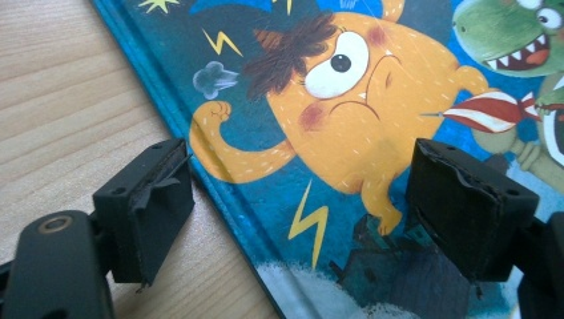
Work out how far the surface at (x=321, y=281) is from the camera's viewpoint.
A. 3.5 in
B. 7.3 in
A

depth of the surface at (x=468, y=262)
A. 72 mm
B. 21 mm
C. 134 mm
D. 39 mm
A

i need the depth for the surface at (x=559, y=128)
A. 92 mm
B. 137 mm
B

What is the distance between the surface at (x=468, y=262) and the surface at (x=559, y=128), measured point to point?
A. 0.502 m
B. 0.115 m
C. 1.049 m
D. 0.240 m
B

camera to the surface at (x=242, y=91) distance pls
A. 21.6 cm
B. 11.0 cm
B

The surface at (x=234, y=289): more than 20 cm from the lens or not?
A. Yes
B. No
B

